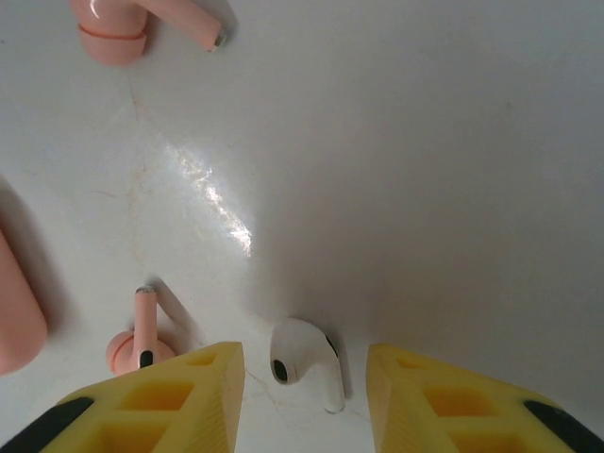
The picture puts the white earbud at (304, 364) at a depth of 0.092 metres.
